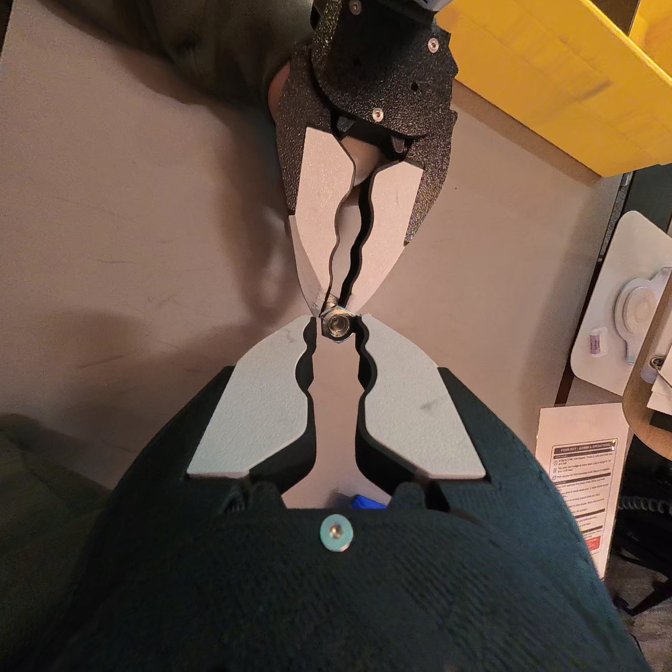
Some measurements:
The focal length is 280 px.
[INFO] camera range to the yellow bin seen at (545, 72): 23.8 cm
[INFO] camera range to the spot at (356, 356): 27.8 cm
[INFO] camera range to the spot at (180, 229): 22.2 cm
